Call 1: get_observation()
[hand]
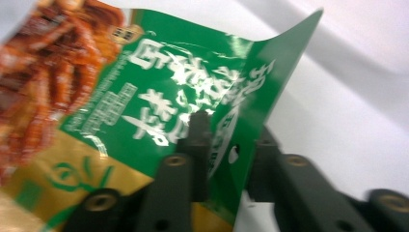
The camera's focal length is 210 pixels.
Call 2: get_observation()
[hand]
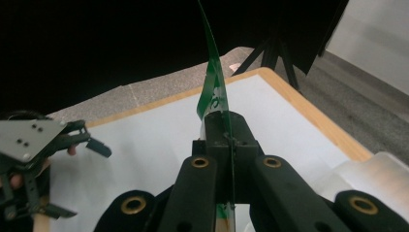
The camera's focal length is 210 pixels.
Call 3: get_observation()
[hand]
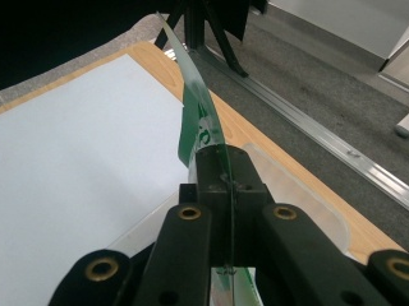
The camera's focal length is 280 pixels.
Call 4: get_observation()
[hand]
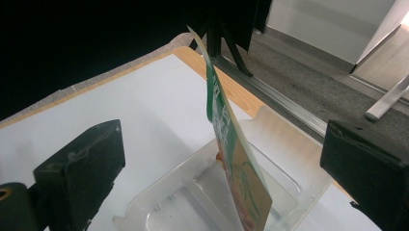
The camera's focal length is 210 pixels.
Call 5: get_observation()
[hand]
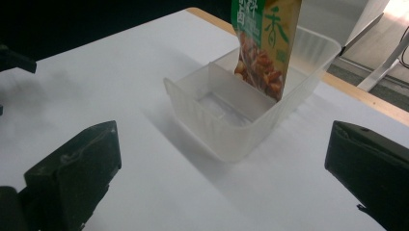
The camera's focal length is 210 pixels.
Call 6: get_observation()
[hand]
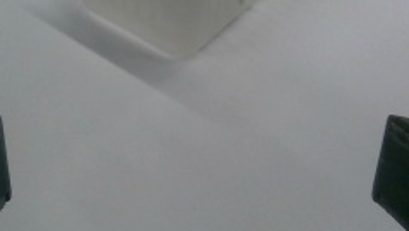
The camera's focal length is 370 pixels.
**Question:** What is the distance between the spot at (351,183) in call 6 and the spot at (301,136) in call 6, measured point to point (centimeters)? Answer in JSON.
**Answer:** {"value_cm": 4.3}

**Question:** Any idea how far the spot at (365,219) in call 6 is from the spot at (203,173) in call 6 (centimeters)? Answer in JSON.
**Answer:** {"value_cm": 9.8}

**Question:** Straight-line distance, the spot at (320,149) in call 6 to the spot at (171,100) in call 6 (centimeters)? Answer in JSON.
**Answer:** {"value_cm": 11.0}

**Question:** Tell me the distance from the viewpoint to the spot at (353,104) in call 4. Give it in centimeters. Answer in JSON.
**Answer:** {"value_cm": 128.3}

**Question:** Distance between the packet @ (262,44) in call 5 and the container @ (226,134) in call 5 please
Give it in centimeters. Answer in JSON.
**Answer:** {"value_cm": 12.2}

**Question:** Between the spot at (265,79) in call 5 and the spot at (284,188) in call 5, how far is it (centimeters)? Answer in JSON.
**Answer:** {"value_cm": 14.0}

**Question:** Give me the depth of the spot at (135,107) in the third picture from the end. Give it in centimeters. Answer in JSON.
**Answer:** {"value_cm": 42.6}

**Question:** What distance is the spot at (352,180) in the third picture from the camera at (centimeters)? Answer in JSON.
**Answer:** {"value_cm": 113.2}

